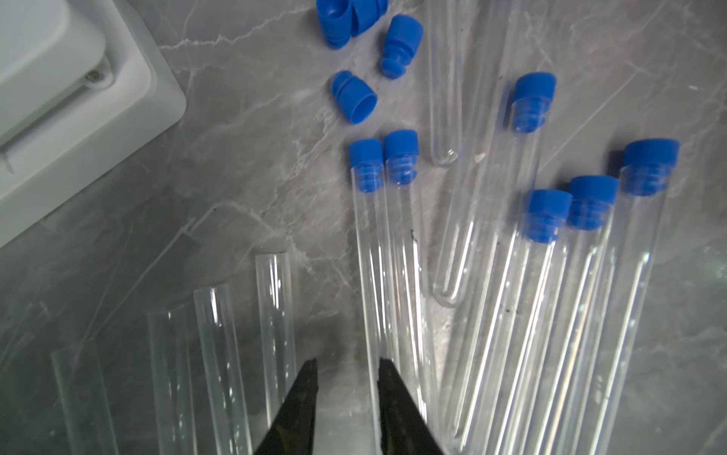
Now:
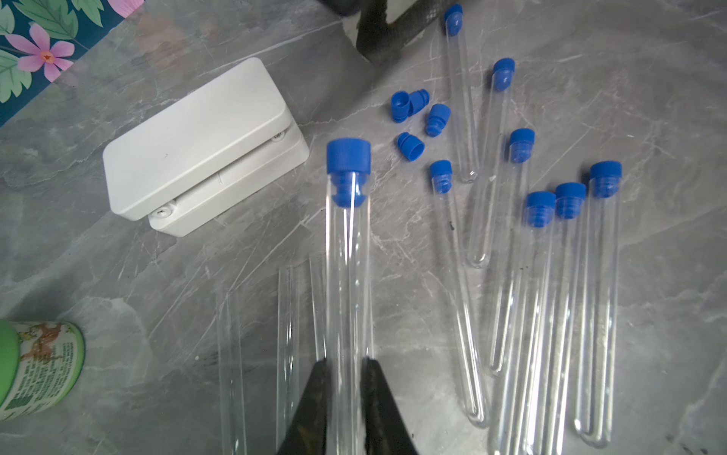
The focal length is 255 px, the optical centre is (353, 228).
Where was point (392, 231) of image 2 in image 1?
[324, 245]
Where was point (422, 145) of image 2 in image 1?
[372, 96]
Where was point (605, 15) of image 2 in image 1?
out of view
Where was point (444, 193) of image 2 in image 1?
[405, 185]
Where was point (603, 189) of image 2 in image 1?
[640, 186]
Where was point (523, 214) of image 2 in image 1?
[520, 219]
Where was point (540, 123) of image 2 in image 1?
[563, 59]
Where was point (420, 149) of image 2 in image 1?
[370, 104]
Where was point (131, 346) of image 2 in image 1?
out of view
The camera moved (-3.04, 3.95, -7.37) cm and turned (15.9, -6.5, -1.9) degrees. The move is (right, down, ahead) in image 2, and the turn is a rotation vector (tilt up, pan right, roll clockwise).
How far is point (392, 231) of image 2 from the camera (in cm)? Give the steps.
In image 1: (324, 245)
Lens distortion: small
Corrected for the turn = (324, 245) rotated by (-15.9, 6.5, 1.9) degrees = (351, 318)
Disparity in y = 318 - 231 = 87 px
Pixels from centre = 318 - 228 = 90 px
Depth = (focal length * move down - pixels from centre * move ahead) / disparity = (255 * 3.95 - 90 * (-7.37)) / 87 = (1007.25 - (-663.3)) / 87 = 1670.55 / 87 = 19.2 cm
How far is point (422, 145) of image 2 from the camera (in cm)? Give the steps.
In image 1: (372, 96)
Lens distortion: small, but non-square pixels can throw off triangulation
Estimated depth ≈ 20.1 cm
